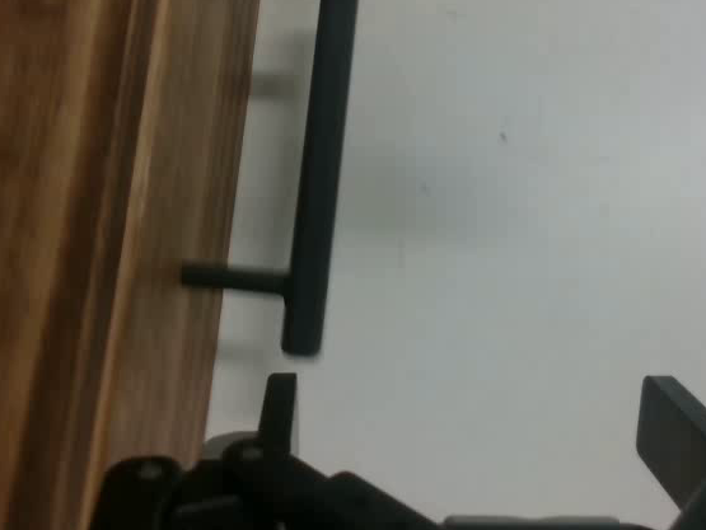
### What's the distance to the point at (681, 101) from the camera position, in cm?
36.0 centimetres

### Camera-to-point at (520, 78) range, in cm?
37.0 centimetres

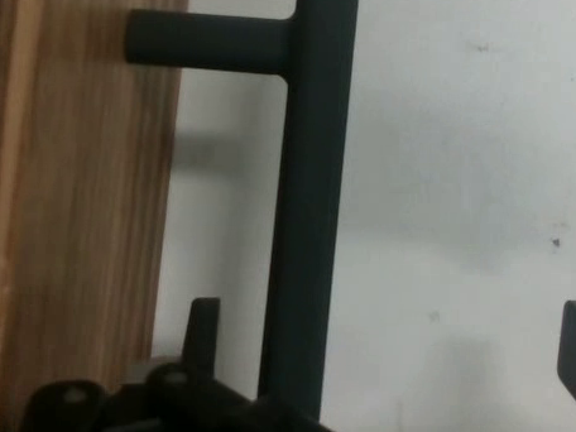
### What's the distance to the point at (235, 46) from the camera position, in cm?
18.7 centimetres

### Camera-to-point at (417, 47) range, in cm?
25.9 centimetres

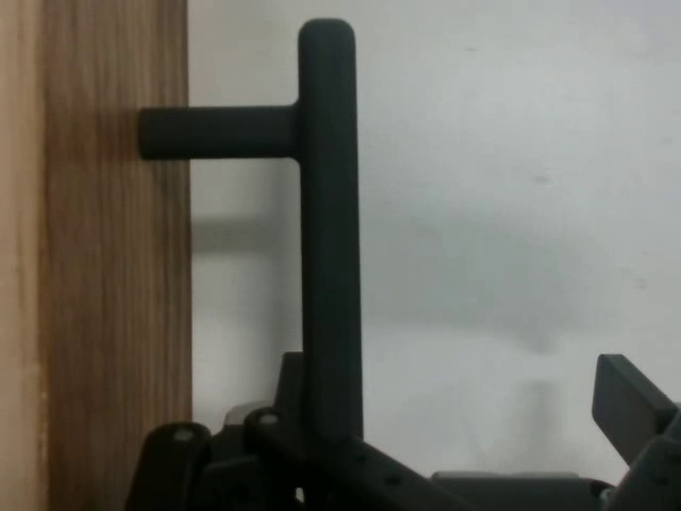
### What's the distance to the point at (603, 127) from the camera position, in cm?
23.9 centimetres

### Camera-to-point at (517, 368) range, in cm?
23.7 centimetres

